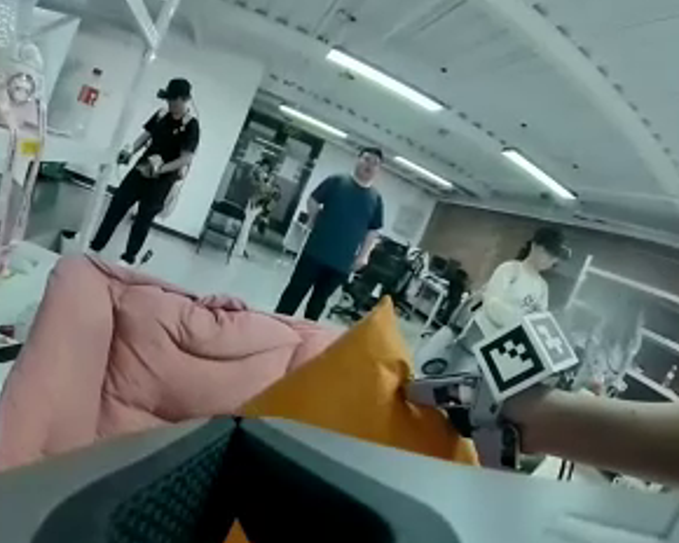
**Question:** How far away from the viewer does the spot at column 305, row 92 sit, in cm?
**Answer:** 472.7 cm.

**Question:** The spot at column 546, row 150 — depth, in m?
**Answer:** 4.066 m.

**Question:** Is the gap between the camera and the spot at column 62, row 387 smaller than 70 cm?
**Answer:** Yes.

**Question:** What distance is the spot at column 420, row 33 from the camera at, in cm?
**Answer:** 280.1 cm.

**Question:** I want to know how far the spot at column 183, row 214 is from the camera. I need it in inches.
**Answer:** 175.4 in.

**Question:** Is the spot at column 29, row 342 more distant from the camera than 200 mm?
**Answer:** Yes.

